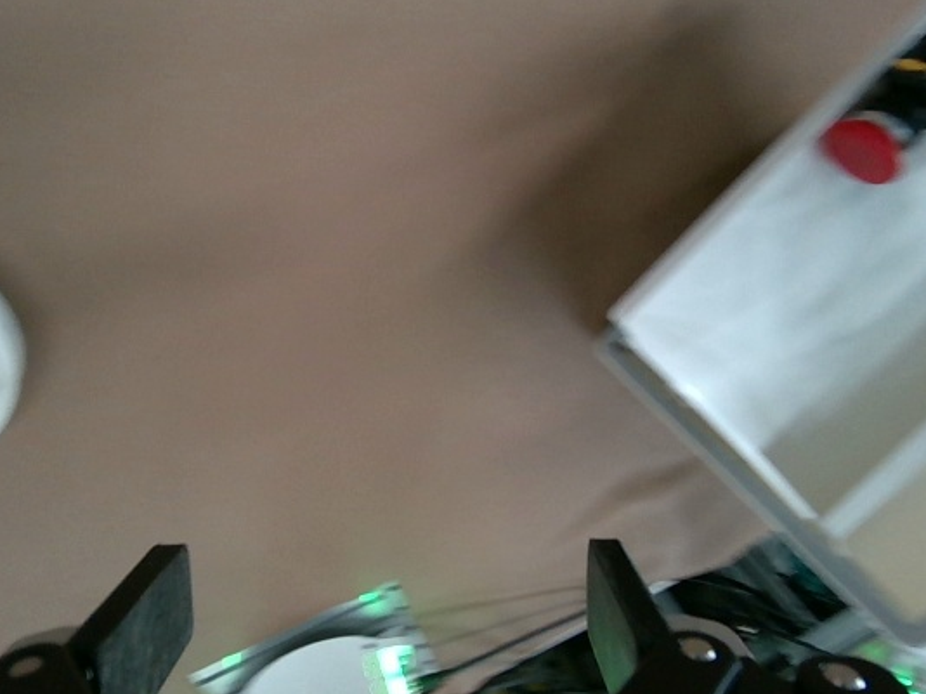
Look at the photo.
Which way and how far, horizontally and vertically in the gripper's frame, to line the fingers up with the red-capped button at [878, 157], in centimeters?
right: 27.3 and up: 12.8
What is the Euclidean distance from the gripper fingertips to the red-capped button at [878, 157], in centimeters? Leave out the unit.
38.8
